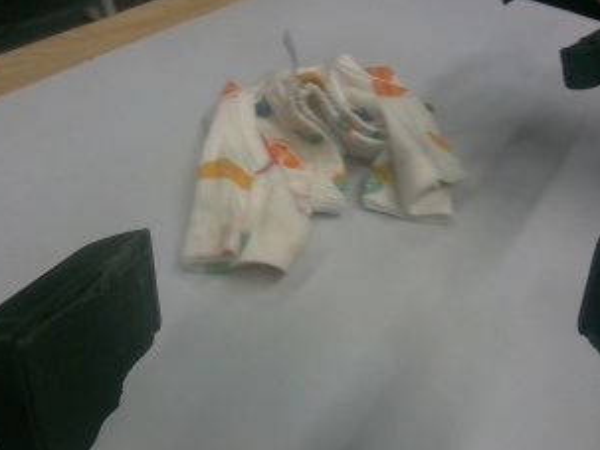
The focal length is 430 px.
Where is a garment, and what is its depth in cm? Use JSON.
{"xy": [323, 113], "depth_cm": 25.2}
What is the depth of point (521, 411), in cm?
18.3
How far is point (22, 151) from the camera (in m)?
0.267
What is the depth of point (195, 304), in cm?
20.4
